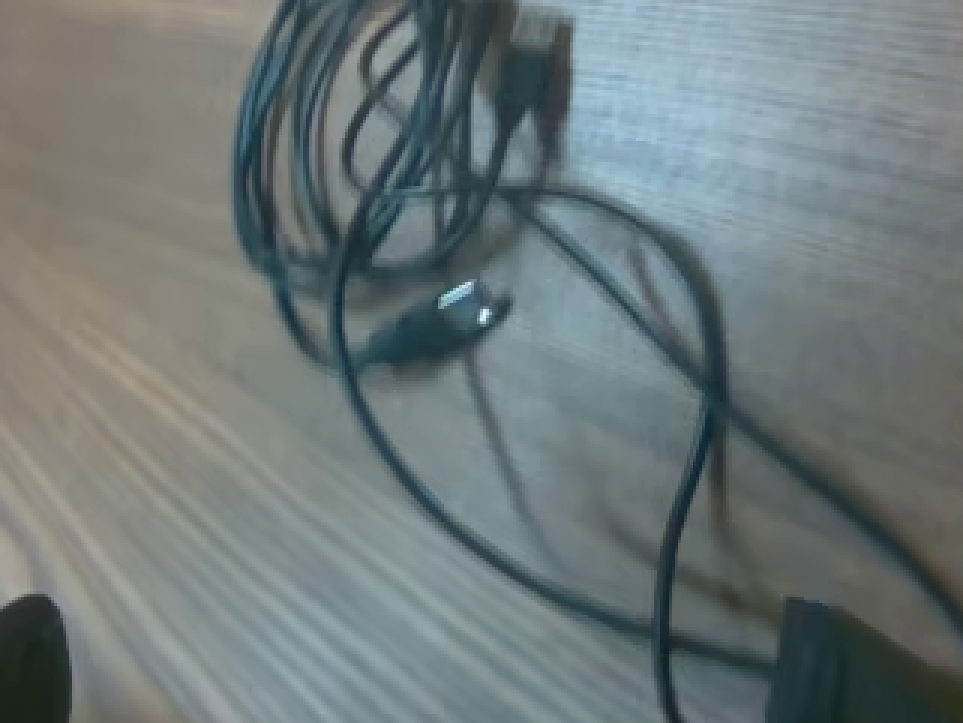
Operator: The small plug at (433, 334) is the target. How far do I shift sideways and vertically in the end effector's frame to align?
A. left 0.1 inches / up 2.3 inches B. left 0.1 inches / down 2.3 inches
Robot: B
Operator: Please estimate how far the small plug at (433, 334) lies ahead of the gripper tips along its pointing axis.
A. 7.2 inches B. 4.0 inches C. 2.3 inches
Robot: A
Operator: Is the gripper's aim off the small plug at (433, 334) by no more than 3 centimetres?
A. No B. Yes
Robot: A
